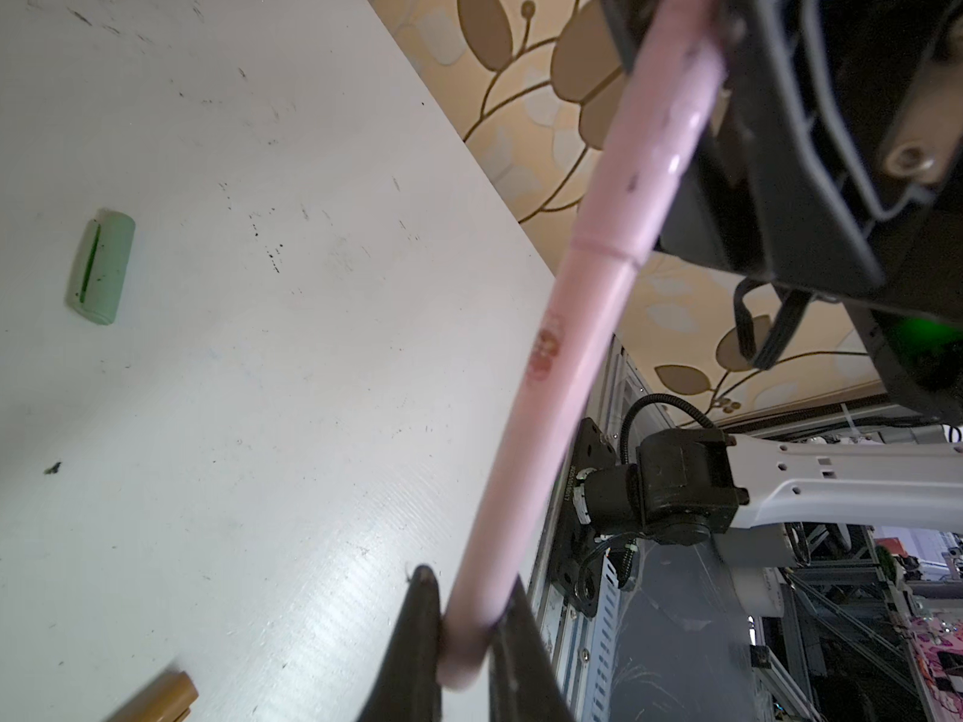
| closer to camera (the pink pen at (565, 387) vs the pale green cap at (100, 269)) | the pink pen |
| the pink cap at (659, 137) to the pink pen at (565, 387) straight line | 3.7 cm |
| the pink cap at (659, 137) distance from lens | 5.9 cm |
